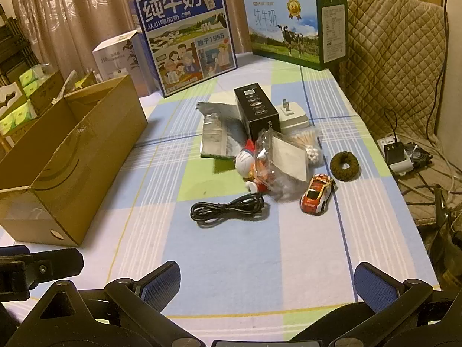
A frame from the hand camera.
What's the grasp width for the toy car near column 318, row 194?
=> About 3.2 cm.
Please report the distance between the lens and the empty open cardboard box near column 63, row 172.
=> Close to 32.0 cm.
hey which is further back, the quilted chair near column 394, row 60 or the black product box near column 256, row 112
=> It would be the quilted chair.
